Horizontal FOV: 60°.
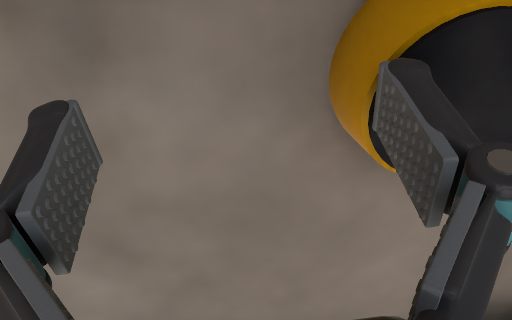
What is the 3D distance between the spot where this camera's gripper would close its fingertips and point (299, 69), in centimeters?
3.9

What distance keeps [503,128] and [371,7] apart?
0.064 m

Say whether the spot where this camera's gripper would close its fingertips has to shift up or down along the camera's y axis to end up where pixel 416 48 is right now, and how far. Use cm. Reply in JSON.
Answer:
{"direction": "up", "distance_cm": 2.0}

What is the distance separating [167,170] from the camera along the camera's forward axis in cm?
18.4

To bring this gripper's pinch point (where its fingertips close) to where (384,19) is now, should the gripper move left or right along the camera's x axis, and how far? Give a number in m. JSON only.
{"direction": "right", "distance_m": 0.046}

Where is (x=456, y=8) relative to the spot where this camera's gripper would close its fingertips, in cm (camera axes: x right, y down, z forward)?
(6.3, -3.0, -0.9)

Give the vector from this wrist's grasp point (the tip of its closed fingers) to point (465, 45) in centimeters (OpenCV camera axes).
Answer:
(6.8, -2.1, -0.4)

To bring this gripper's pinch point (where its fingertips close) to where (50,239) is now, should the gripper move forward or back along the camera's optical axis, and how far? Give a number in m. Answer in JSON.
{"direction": "back", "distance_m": 0.031}

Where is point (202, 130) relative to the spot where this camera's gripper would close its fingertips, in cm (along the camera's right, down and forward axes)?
(-1.4, 0.1, 3.7)

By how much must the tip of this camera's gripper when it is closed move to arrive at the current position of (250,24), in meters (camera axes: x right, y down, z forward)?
(0.005, -0.032, 0.011)

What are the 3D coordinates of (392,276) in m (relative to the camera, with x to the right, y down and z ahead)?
(0.080, 0.069, 0.264)

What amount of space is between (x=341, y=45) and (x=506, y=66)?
0.169 feet

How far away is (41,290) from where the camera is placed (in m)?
0.082

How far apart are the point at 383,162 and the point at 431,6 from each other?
0.186 ft

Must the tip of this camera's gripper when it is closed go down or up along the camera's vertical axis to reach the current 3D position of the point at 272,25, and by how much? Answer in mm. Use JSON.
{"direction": "up", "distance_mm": 32}

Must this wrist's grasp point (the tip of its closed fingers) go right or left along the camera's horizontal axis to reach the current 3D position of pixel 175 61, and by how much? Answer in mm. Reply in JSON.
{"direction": "left", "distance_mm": 21}

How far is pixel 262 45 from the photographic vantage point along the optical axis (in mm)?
152

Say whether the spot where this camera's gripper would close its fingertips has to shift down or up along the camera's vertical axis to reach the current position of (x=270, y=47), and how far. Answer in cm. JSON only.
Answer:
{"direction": "up", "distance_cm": 2.6}

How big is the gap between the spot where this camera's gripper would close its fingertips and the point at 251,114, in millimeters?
36

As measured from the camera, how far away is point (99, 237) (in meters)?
0.206
